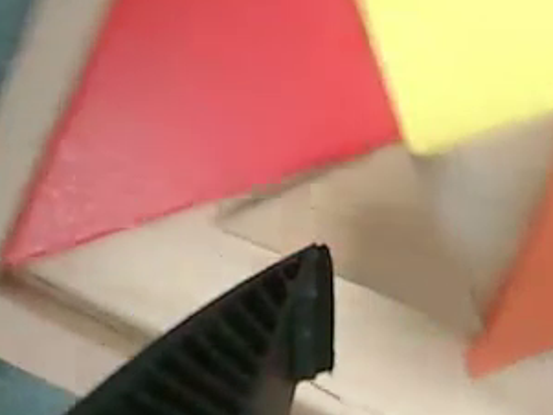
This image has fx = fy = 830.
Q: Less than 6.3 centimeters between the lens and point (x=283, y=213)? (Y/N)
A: N
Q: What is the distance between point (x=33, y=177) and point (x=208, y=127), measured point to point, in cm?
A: 3.2 centimeters
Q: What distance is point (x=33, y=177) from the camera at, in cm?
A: 15.1 centimeters
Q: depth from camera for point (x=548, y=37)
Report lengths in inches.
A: 5.3 inches
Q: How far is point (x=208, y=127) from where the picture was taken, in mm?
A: 146 millimeters
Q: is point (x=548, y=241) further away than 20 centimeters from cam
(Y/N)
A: N
